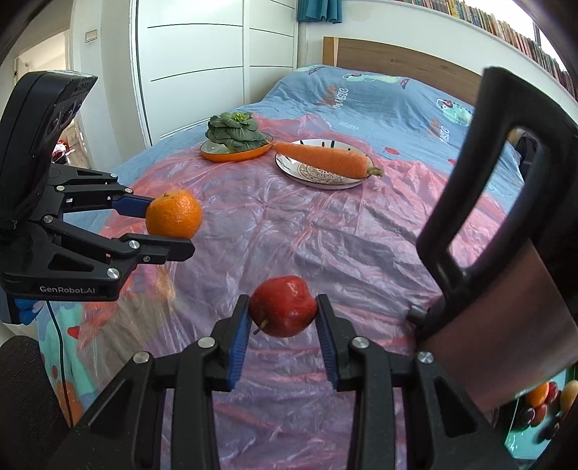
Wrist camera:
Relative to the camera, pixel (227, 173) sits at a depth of 15.0 inches.
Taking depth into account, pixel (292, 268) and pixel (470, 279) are 6.9 inches apart.
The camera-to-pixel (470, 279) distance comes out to 4.7 inches.
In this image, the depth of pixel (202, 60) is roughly 32.5 inches.
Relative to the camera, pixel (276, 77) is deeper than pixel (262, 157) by 35.4 inches.
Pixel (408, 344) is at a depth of 6.9 inches.
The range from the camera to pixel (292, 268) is 9.4 inches.
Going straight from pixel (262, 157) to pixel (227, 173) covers 4.2 inches.
